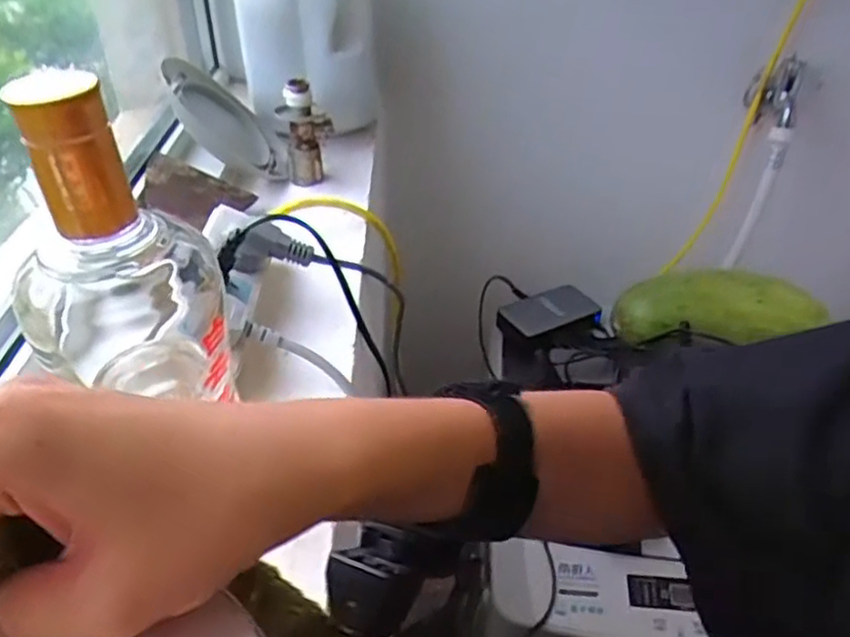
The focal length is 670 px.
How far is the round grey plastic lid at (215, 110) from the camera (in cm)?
63.1
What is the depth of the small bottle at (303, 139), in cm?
62.0
